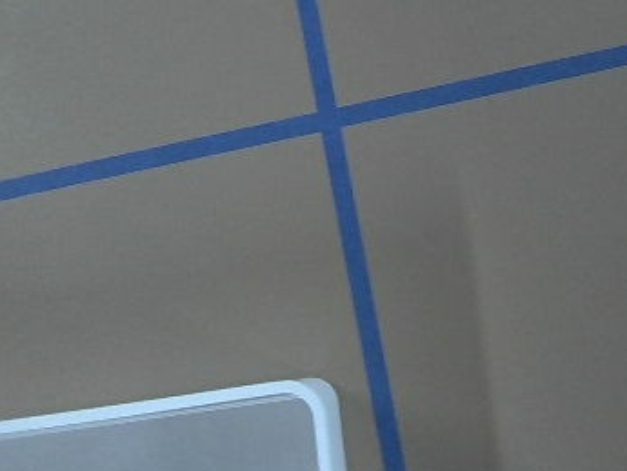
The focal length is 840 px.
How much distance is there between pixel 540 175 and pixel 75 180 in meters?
0.23

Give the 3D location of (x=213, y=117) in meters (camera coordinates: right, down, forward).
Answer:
(-0.049, -0.059, 0.423)

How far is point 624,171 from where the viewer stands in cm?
39.7

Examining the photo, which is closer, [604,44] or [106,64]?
[604,44]

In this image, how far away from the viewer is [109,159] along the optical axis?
0.43 metres

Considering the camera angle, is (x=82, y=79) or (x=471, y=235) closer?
(x=471, y=235)

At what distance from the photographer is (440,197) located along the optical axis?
16.05 inches

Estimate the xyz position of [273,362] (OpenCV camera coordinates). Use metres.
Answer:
(-0.019, 0.061, 0.415)

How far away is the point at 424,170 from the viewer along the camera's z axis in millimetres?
409

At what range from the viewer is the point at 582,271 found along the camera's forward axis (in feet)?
1.30

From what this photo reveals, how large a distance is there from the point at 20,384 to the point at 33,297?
0.04 m

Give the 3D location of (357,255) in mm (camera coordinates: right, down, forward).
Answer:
(21, 10, 411)

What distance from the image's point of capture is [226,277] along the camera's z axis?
419 mm

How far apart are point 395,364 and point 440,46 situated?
157mm

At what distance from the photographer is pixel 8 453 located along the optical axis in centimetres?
42.6

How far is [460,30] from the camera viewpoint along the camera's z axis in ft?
1.34

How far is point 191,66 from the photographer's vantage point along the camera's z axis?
1.396ft

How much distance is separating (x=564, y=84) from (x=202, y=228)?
19.1 cm

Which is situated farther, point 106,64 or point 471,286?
point 106,64

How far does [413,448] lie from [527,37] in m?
0.21

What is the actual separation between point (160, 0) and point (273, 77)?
70 mm
